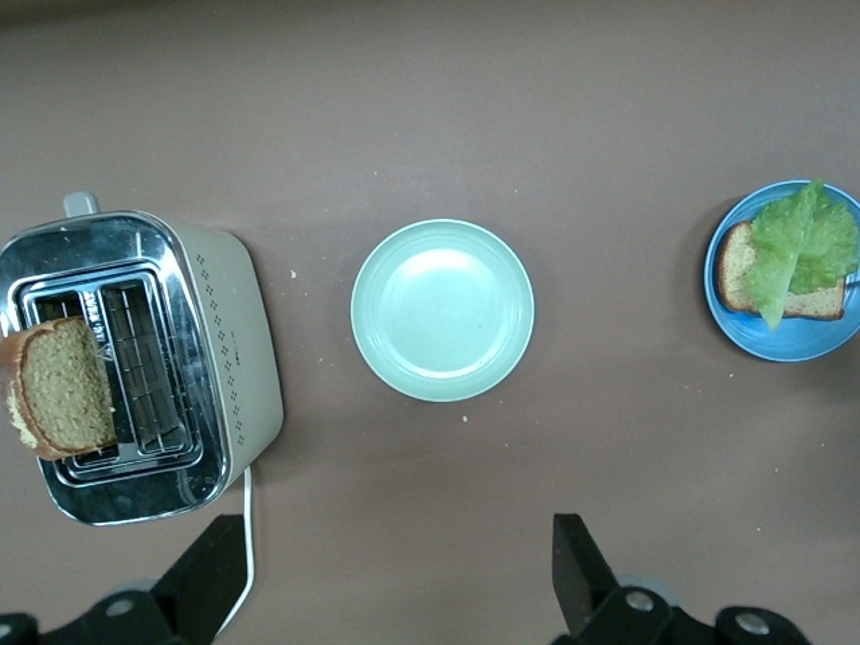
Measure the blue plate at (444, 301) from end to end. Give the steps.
True size ≈ 19.8 cm
Endpoints: (377, 375), (507, 246)
Apparent size = √((507 - 377)² + (375 - 246)²) = 183 px
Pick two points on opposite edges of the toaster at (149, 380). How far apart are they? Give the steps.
True size ≈ 24.3 cm
Endpoints: (103, 213), (186, 511)
Apparent size = √((186 - 103)² + (511 - 213)²) = 309 px
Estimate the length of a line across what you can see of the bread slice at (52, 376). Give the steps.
True size ≈ 10.1 cm
Endpoints: (42, 324), (69, 455)
Apparent size = √((69 - 42)² + (455 - 324)²) = 134 px
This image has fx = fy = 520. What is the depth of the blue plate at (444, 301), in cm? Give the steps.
Depth = focal length · true size / apparent size = 520 · 19.8 / 183 = 56.3 cm
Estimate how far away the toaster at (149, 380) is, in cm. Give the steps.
Depth = focal length · true size / apparent size = 520 · 24.3 / 309 = 40.9 cm
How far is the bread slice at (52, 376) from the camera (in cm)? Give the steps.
Depth = focal length · true size / apparent size = 520 · 10.1 / 134 = 39.2 cm
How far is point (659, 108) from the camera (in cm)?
56.6
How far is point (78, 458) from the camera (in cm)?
41.4
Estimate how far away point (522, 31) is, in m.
0.557
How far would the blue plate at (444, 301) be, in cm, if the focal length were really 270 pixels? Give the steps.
Depth = focal length · true size / apparent size = 270 · 19.8 / 183 = 29.2 cm
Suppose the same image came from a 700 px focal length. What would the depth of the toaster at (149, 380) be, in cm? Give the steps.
Depth = focal length · true size / apparent size = 700 · 24.3 / 309 = 55.0 cm
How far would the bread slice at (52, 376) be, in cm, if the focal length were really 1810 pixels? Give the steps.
Depth = focal length · true size / apparent size = 1810 · 10.1 / 134 = 136.4 cm
